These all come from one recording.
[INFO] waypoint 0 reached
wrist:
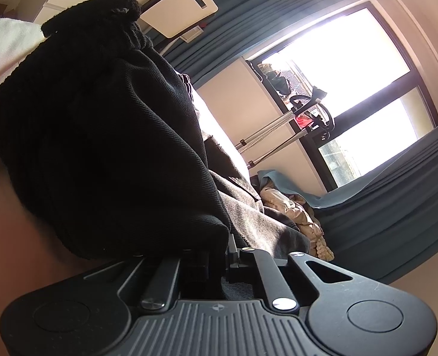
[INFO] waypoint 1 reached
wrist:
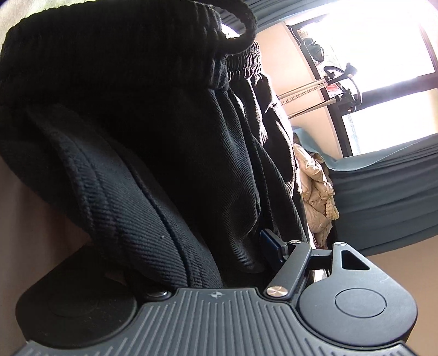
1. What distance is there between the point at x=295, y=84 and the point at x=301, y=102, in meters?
0.16 m
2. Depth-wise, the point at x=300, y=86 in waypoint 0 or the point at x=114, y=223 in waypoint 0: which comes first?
The point at x=114, y=223 in waypoint 0
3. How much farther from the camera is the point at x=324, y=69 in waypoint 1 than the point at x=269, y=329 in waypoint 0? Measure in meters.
1.11 m
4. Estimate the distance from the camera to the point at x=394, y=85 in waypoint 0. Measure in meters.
1.35 m
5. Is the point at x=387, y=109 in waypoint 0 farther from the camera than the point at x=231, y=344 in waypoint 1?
Yes
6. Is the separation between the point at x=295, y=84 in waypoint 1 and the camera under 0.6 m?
No
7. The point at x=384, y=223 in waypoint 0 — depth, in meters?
1.44 m
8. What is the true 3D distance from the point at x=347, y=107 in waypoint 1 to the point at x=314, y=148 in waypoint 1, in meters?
0.53 m
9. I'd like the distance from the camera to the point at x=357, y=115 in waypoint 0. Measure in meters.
1.54 m
